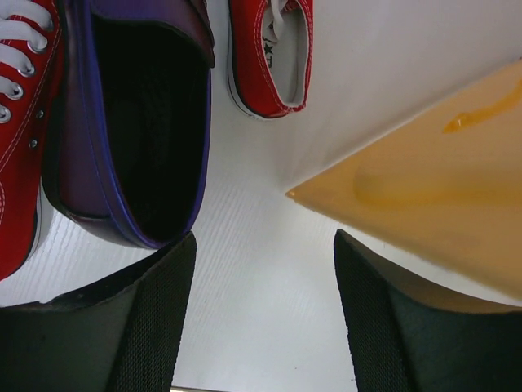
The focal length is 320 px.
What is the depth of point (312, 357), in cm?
37.2
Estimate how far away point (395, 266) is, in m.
0.101
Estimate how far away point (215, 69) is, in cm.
27.5
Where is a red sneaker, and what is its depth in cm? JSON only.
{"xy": [271, 45], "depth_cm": 23.9}
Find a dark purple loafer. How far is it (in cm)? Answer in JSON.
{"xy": [118, 41], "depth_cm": 16.2}
